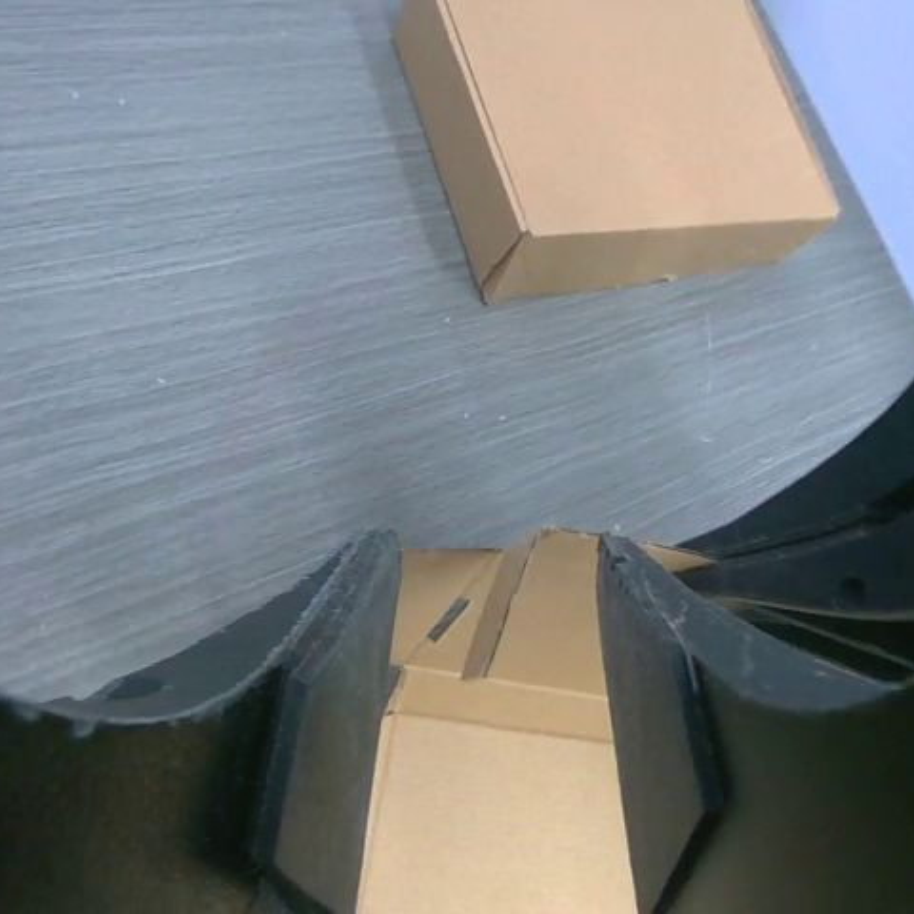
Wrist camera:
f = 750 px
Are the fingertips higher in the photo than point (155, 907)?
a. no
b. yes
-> b. yes
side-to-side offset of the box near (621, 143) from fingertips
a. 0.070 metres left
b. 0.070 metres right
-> b. 0.070 metres right
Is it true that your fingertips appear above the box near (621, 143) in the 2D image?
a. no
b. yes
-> a. no
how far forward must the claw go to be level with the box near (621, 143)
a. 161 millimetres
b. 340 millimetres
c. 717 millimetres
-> b. 340 millimetres
